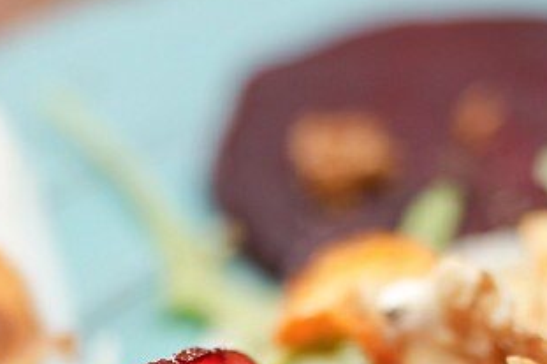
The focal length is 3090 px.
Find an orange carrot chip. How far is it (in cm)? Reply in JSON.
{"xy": [349, 292], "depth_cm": 35.9}
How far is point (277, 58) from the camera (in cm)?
43.3
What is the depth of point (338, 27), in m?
0.443
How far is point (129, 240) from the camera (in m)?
0.397
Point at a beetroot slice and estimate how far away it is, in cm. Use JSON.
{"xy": [424, 125], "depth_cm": 42.0}
